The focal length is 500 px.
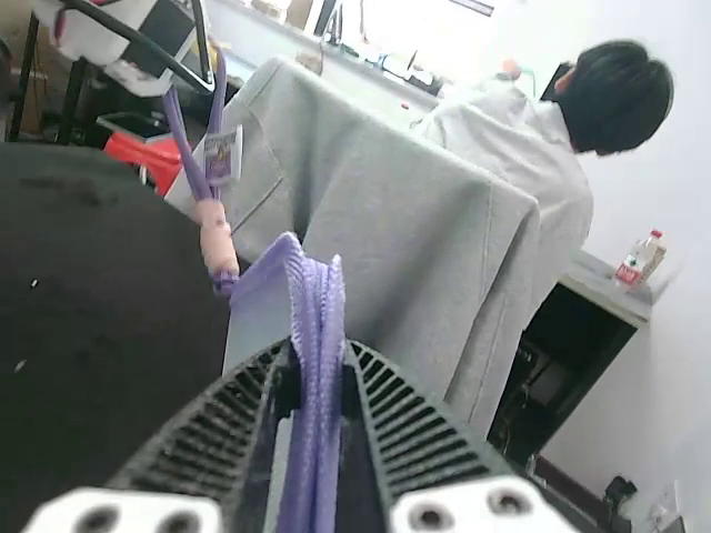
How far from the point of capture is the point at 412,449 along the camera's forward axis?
9.0 centimetres

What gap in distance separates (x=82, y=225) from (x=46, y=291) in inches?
4.94

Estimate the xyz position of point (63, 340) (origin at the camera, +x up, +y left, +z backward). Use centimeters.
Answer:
(-5.7, 23.2, -38.8)

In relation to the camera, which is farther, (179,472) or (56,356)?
(56,356)

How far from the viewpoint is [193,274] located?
0.539m

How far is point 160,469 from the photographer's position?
0.272 ft

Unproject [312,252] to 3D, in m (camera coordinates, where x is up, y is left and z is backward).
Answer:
(0.021, 0.075, -0.729)

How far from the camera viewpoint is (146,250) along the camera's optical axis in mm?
541

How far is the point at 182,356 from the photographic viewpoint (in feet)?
1.406

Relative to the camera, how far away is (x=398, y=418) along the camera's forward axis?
0.099 meters

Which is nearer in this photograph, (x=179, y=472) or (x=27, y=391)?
(x=179, y=472)

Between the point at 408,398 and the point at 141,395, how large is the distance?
330mm

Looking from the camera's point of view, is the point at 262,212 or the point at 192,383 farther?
the point at 262,212

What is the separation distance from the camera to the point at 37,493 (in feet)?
0.930

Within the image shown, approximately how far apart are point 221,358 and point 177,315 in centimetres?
6.8

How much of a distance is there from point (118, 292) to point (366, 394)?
424mm

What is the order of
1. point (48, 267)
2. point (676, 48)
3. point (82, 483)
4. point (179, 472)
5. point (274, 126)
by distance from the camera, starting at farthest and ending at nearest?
point (676, 48) → point (274, 126) → point (48, 267) → point (82, 483) → point (179, 472)

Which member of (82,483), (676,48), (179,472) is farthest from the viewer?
(676,48)

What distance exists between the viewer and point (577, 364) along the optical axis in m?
1.664

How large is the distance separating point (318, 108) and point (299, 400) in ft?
2.232

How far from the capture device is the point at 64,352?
0.379m

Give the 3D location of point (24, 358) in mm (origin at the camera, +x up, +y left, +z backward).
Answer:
(-65, 243, -358)

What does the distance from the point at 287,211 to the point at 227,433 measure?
698 millimetres
